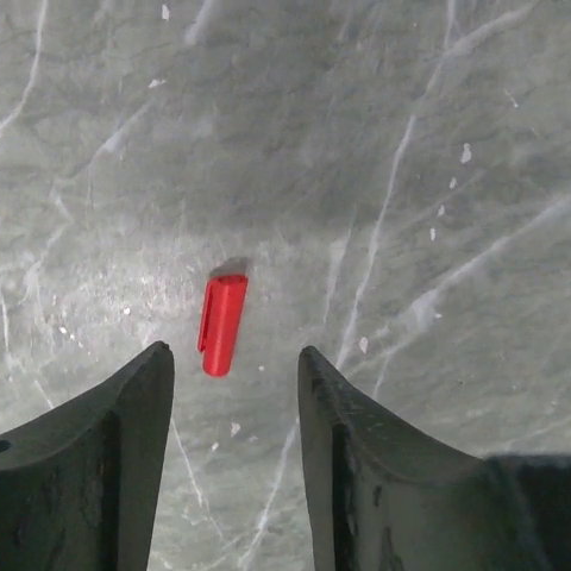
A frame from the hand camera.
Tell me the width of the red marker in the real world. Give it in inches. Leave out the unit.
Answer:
0.6
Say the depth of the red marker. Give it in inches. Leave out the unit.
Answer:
7.3
